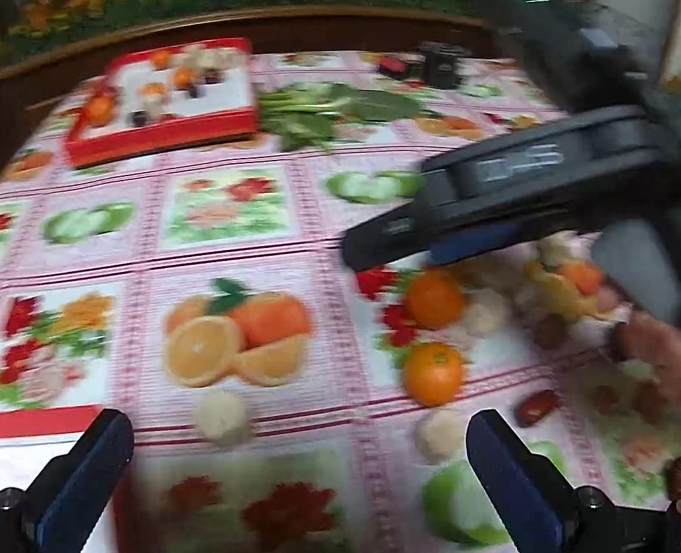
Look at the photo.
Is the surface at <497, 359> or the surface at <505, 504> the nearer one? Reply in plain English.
In the comparison between the surface at <497, 359> and the surface at <505, 504>, the closer to the camera is the surface at <505, 504>.
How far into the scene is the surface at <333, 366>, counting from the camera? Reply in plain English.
Looking through the camera, the surface at <333, 366> is about 204mm away.
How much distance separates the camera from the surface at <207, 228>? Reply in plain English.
The distance from the camera to the surface at <207, 228> is 267mm.
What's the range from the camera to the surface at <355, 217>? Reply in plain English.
The distance from the camera to the surface at <355, 217> is 283mm.
